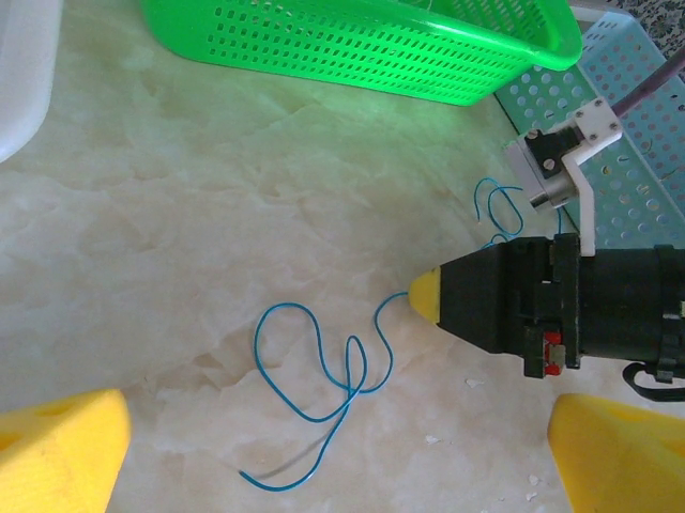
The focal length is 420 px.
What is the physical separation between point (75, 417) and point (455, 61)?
13.20 inches

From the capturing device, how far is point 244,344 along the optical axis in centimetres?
22.9

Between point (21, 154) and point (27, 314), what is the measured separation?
8.8 centimetres

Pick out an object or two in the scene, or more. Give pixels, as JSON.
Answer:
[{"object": "blue cable", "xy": [322, 374]}]

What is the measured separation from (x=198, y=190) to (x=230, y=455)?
0.150m

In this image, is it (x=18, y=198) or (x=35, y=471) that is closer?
(x=35, y=471)

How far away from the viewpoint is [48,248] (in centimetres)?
20.7

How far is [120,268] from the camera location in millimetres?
217

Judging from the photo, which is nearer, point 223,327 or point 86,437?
point 86,437

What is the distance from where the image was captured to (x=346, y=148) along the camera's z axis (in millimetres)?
321

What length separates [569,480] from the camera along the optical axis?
0.289 feet

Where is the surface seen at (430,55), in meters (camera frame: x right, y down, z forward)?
(0.071, -0.152, 0.309)

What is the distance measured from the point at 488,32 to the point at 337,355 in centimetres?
23.5

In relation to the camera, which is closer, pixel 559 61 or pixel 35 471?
pixel 35 471

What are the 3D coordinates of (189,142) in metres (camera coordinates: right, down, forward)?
(-0.092, -0.074, 0.265)

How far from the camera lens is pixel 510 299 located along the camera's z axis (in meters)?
0.224

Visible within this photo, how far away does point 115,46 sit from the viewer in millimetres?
269

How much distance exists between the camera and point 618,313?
0.625ft
